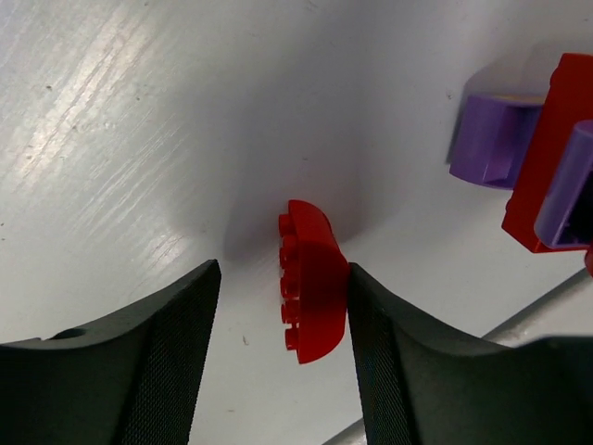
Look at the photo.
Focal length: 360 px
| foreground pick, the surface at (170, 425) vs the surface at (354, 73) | the surface at (170, 425) |
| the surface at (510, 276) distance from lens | 187 millimeters |
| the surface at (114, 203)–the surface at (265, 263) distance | 66 millimeters |
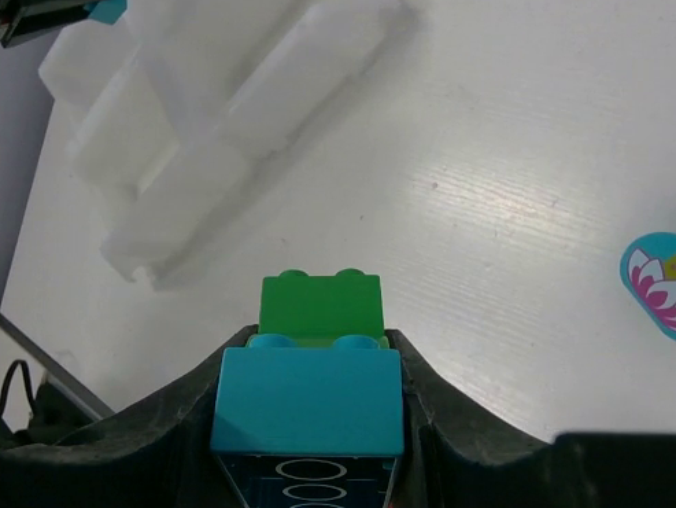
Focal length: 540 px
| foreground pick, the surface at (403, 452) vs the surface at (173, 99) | the surface at (403, 452) |
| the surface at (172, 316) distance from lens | 528 millimeters |
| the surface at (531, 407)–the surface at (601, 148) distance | 166 millimeters |
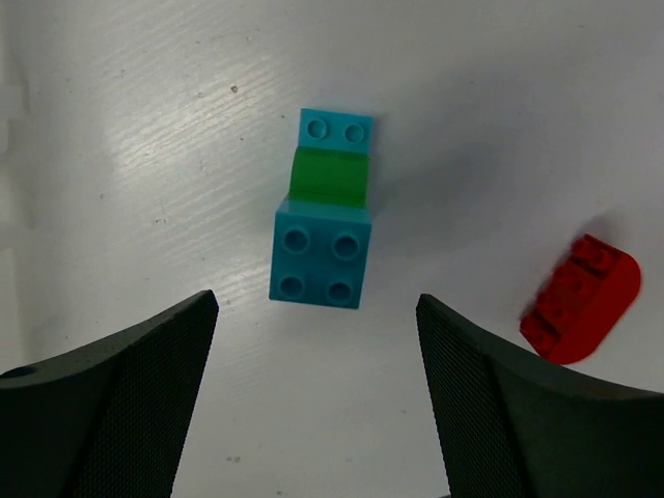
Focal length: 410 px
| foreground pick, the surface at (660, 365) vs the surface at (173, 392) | the surface at (173, 392) |
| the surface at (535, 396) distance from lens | 64 millimeters |
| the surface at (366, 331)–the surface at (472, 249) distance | 72 millimeters |
